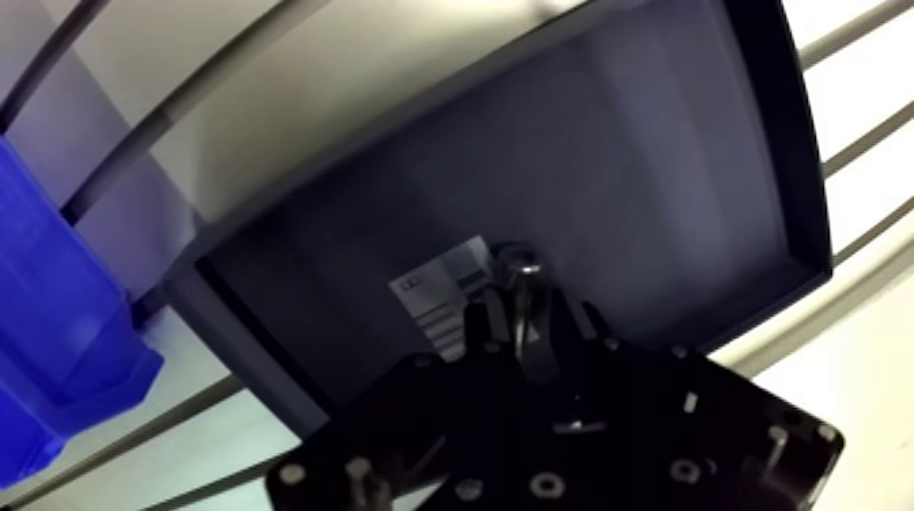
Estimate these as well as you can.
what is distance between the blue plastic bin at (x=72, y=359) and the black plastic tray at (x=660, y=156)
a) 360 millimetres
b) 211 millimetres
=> b) 211 millimetres
